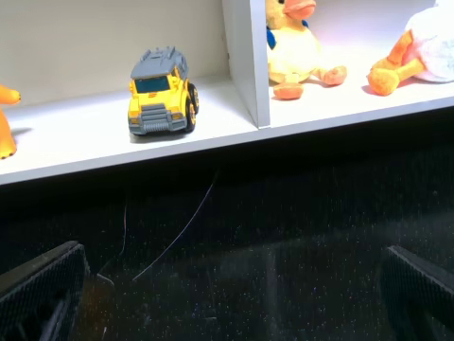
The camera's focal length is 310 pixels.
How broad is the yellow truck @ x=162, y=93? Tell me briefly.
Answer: roughly 2.9 inches
